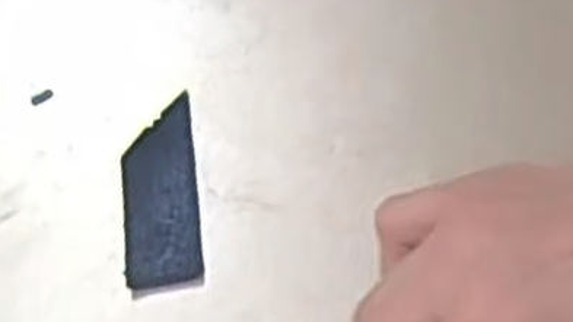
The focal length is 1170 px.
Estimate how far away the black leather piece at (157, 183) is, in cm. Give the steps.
Opposite edges: (172, 100), (186, 289)
Real span ≈ 5.8 cm
Apparent span = √((186 - 172)² + (289 - 100)²) = 190 px
Distance from the camera = focal length · real span / apparent span = 1170 · 5.8 / 190 = 35.7 cm
